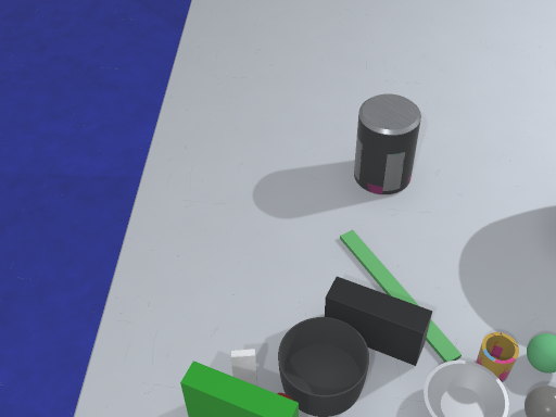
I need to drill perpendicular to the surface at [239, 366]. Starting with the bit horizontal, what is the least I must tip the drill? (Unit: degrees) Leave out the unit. 0
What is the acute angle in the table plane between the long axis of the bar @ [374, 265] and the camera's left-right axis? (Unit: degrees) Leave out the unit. 60
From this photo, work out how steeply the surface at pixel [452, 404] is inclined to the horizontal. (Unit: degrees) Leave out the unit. 0
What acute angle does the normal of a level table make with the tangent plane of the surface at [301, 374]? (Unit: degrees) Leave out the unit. 90
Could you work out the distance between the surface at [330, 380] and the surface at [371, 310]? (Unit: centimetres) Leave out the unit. 8.6
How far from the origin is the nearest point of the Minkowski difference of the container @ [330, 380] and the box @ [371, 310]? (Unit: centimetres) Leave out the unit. 1.0
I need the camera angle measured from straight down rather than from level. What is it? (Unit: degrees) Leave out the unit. 42
